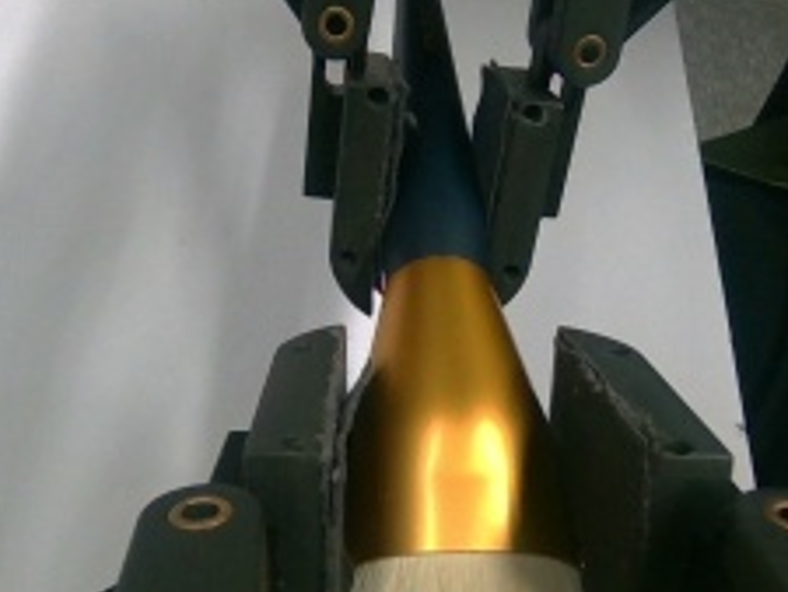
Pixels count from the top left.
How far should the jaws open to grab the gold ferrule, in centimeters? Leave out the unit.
2.0

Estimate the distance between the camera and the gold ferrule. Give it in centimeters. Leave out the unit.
7.7

